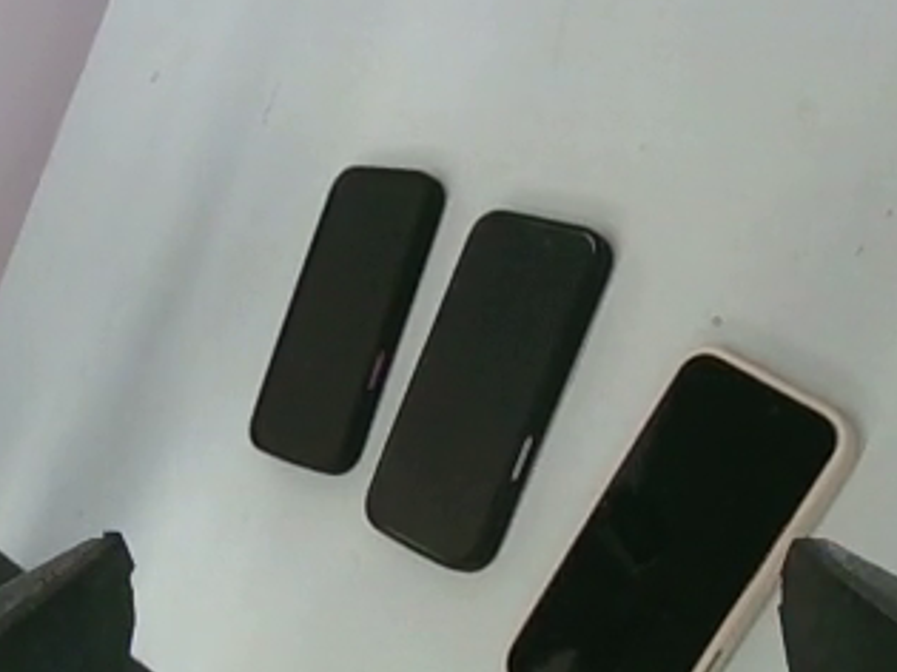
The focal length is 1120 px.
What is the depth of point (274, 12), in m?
0.662
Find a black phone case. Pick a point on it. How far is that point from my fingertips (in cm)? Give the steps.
Where the fingertips would meet: pixel (456, 560), depth ≈ 14.9 cm
Black phone case: pixel (374, 240), depth ≈ 53.6 cm
Ahead = object depth - fingertip depth = 53.6 - 14.9 = 38.7 cm
Right of the fingertips ≈ -4.2 cm
Down from the fingertips ≈ -11.0 cm
Straight-line distance = √(ahead² + right² + down²) = √(38.7² + (-4.2)² + (-11.0)²) = 40.5 cm
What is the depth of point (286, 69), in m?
0.638
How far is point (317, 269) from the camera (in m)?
0.560
